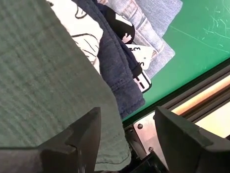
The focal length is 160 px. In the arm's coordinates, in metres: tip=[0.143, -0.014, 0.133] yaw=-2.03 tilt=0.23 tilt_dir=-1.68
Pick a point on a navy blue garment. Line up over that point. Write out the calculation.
Navy blue garment: pixel (118, 74)
Going straight down, the gripper lands at: (109, 91)
Error right in the image: about 0.010 m
Error up in the image: about 0.016 m
Image right, in the arm's axes = (cos(yaw), sin(yaw)) = (cos(-2.03), sin(-2.03)) = (-0.443, -0.896)
Image up, in the arm's axes = (-sin(yaw), cos(yaw)) = (0.896, -0.443)
Move = error right * image right + error up * image up = 0.010 * (-0.443, -0.896) + 0.016 * (0.896, -0.443) = (0.010, -0.016) m
New position = tip + move = (0.143, -0.014) + (0.010, -0.016) = (0.153, -0.030) m
Length of the move = sqrt(0.010^2 + (-0.016)^2) = 0.019 m
Lined up before the move (within 0.02 m)? 0.019 < 0.02, so yes
